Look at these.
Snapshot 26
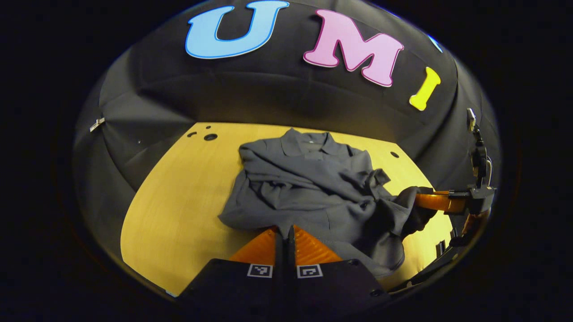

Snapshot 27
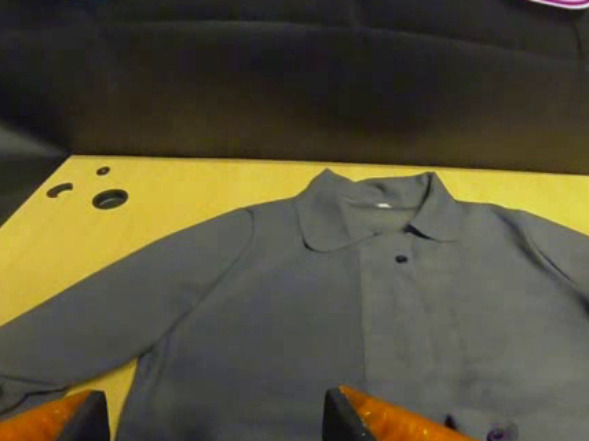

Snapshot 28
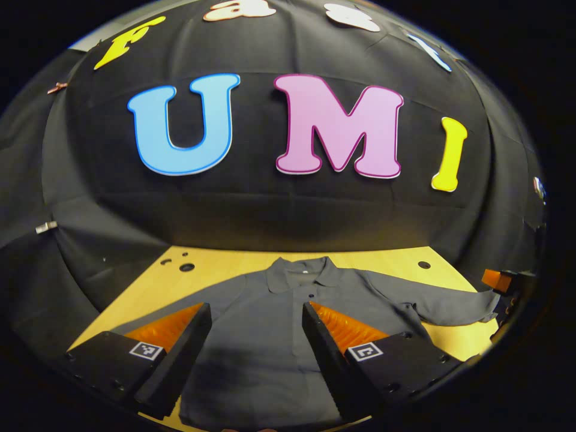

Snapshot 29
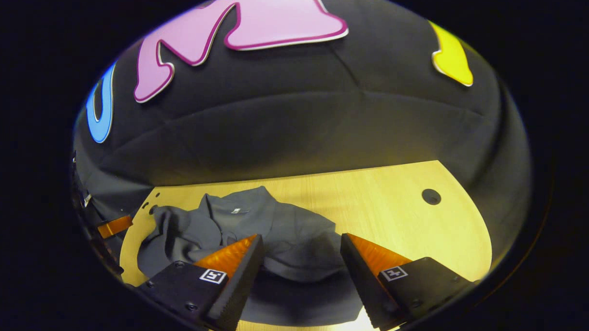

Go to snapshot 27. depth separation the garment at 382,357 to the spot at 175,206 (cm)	21.5
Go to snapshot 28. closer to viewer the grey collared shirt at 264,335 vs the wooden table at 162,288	grey collared shirt
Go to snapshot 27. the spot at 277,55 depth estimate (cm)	50.8
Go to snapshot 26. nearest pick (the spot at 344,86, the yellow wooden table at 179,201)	yellow wooden table at 179,201
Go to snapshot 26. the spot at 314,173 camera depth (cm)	33.4
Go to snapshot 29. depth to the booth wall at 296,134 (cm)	26.0
